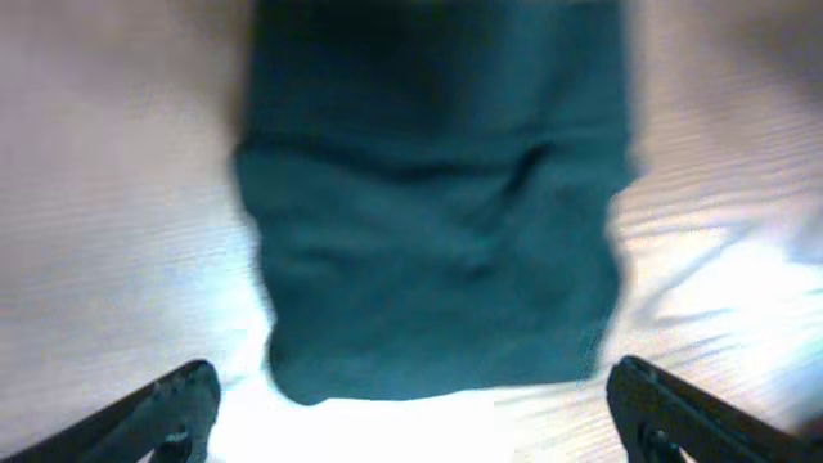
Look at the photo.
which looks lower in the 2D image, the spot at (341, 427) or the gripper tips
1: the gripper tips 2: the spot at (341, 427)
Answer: 2
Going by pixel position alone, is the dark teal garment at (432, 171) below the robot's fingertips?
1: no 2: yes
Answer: 1
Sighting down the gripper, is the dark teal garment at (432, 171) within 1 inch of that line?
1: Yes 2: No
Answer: 1
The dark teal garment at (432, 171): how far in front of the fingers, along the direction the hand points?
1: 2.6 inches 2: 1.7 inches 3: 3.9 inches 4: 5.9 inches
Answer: 4
